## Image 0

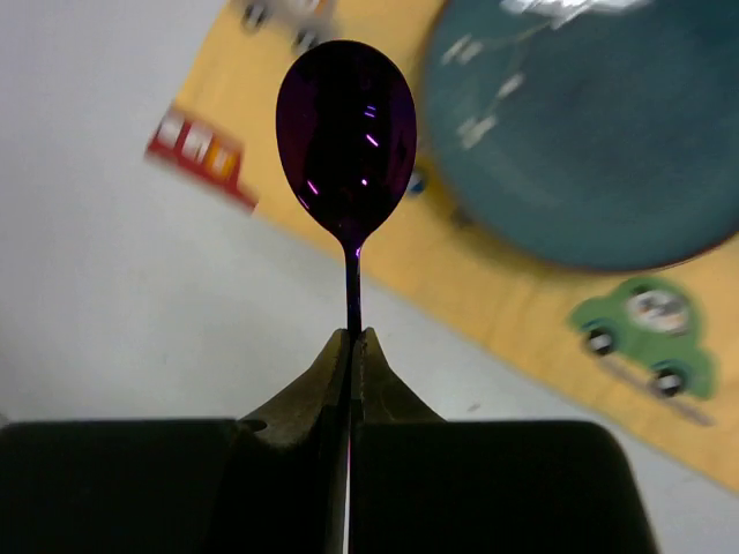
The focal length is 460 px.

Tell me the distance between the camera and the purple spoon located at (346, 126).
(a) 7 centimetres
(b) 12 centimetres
b
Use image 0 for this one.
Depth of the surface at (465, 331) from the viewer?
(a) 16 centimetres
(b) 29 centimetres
b
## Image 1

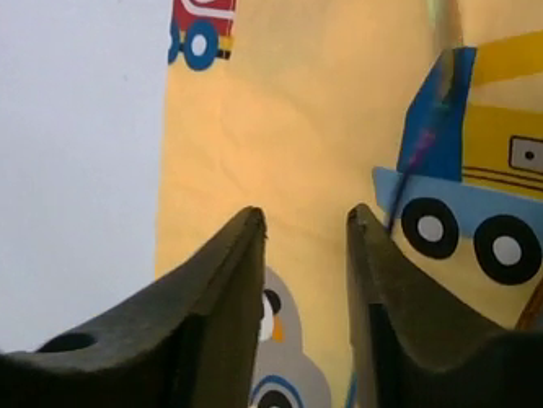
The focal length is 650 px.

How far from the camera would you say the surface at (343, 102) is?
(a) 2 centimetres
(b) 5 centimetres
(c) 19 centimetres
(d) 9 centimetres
c
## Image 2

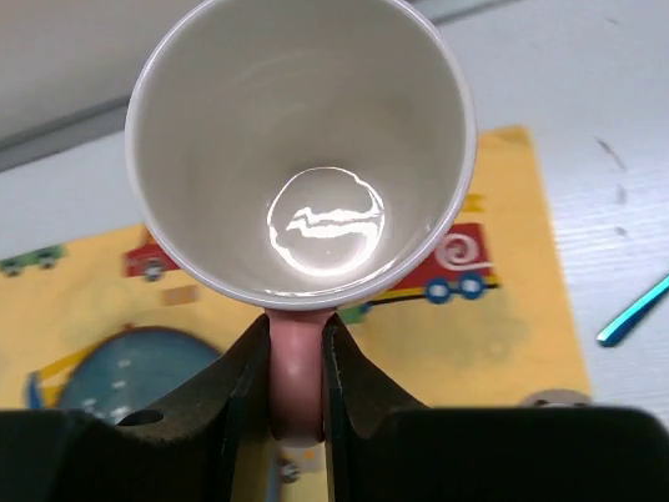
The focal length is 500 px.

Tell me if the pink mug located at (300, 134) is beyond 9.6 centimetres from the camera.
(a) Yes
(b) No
a
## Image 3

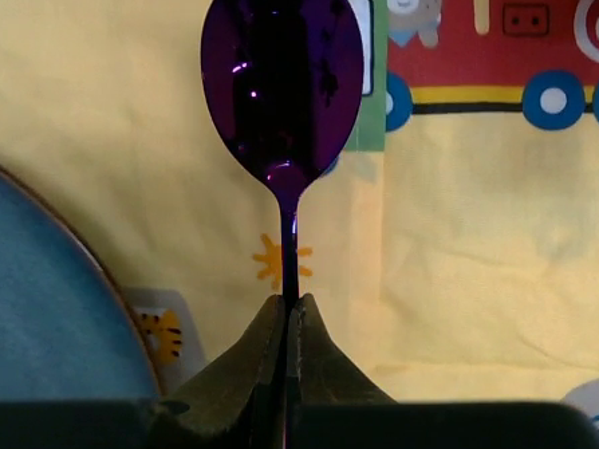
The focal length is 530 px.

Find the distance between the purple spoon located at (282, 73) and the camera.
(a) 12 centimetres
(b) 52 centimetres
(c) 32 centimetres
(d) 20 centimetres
a
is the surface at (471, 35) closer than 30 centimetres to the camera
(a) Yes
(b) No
a
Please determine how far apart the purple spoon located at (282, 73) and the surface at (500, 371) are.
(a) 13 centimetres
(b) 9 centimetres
a
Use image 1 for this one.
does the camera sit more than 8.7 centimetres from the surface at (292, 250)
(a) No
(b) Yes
b
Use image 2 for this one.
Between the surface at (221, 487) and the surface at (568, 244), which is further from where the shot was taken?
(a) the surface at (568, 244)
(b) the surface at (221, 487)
a
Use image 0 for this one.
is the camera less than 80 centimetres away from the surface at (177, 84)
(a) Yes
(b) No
a
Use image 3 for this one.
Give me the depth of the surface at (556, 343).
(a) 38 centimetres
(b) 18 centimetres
b
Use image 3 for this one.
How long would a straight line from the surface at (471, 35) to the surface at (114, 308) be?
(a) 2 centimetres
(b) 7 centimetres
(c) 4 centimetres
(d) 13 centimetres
d
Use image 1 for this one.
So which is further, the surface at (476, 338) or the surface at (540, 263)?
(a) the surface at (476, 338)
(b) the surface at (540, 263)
b
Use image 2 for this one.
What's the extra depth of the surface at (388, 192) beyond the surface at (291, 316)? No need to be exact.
3 centimetres.
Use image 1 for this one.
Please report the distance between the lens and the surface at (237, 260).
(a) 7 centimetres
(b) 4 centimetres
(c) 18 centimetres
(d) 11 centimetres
d
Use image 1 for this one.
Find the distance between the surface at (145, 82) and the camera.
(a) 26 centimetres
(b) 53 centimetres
a
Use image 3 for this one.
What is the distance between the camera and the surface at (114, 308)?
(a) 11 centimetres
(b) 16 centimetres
b
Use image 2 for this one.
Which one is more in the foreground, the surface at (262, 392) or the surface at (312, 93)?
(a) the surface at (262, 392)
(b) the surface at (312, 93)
a
